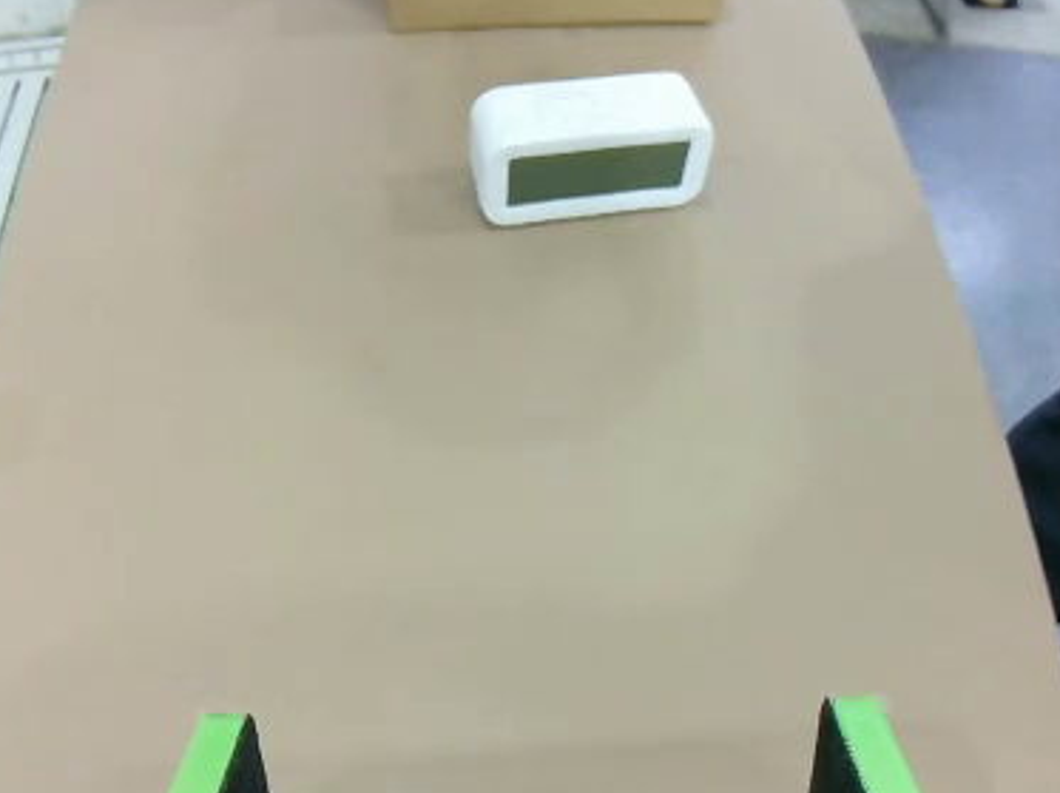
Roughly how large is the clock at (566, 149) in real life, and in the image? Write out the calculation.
True size ≈ 14.0 cm
Edge pixels: (471, 159), (712, 135)
Apparent size = sqrt((712 - 471)^2 + (159 - 135)^2) = 242 px
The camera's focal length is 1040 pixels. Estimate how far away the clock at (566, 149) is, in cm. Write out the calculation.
Depth = focal length * true size / apparent size = 1040 * 14.0 / 242 = 60.2 cm
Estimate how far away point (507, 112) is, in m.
0.564
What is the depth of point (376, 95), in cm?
66.3
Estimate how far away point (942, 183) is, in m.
1.906
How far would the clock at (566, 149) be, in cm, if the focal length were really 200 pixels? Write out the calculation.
Depth = focal length * true size / apparent size = 200 * 14.0 / 242 = 11.6 cm
